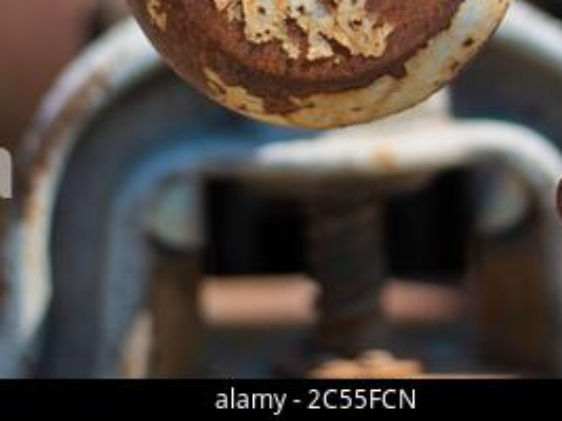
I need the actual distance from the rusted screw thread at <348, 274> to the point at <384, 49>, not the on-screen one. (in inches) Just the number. 6.1
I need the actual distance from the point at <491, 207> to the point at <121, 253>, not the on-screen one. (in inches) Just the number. 4.1
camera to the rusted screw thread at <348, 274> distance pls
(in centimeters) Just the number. 83.5
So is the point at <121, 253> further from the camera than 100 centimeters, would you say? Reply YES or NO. NO
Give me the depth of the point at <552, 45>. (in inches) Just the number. 32.9
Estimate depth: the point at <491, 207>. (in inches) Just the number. 34.0
